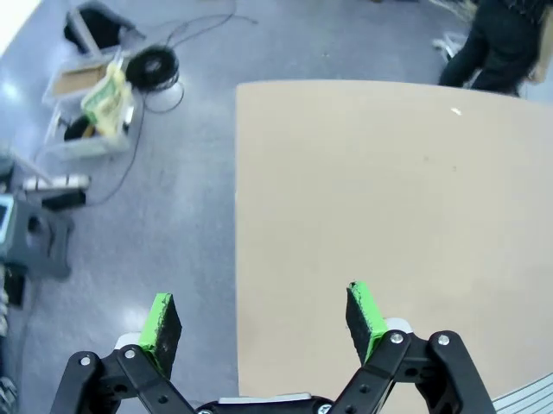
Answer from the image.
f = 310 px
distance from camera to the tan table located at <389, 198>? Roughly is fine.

Approx. 0.5m

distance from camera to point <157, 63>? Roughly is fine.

Approx. 1.7m

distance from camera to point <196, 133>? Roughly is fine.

Approx. 1.6m

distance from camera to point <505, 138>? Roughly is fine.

Approx. 0.5m

